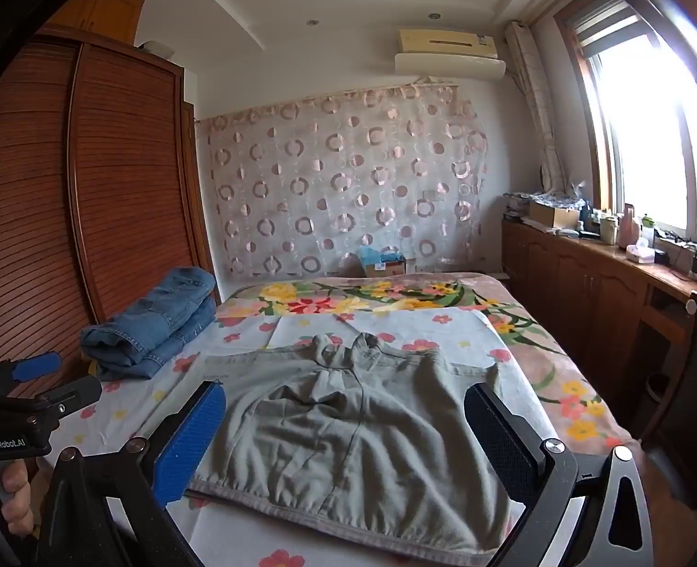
What distance is point (287,200) from the camera at (feet)? Number only. 7.4
camera to point (517,100) distance pls
I need it in feet. Number only. 5.9
Is point (138,242) nearer to the camera than point (252,475), or the other way round? point (252,475)
What's the z-distance of point (152,317) from the camera (feet)? Number only. 1.3
Can you tell how far point (415,245) is from the camera (feet)? Number only. 7.4
How far is point (485,259) from where the picture was taken (feet)? Number only. 7.2
Tell me the distance between point (152,317) and point (138,242). I need it in feet. Number only. 2.8
